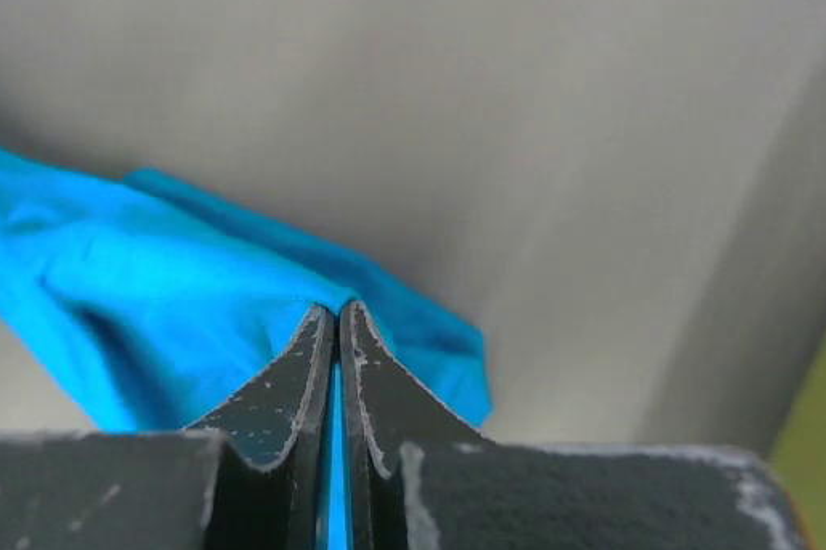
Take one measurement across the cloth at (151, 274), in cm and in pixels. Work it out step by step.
Real size ≈ 13.5 cm
Endpoints: (93, 420), (187, 185)
Apparent size = √((187 - 93)² + (420 - 185)²) = 253 px
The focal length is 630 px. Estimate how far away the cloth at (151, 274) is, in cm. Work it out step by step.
Distance from the camera = focal length · real size / apparent size = 630 · 13.5 / 253 = 33.6 cm
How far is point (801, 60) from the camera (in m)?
0.316
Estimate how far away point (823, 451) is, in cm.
26.3
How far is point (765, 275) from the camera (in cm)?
31.3
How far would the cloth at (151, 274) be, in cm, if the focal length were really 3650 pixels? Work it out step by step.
Distance from the camera = focal length · real size / apparent size = 3650 · 13.5 / 253 = 194.8 cm
